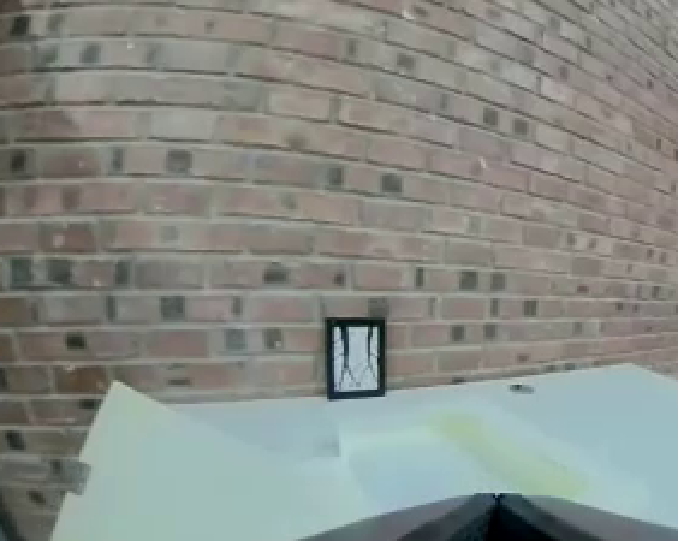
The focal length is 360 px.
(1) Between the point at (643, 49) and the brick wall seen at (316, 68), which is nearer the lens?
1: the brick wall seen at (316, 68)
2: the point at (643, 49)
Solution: 1
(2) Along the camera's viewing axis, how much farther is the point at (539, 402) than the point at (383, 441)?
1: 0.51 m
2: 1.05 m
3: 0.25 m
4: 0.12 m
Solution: 4
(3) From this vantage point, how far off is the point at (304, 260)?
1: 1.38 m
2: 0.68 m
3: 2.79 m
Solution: 2
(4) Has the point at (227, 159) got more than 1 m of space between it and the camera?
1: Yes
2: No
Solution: 2
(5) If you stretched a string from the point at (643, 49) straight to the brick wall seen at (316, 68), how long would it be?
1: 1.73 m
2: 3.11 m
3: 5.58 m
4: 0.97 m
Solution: 4
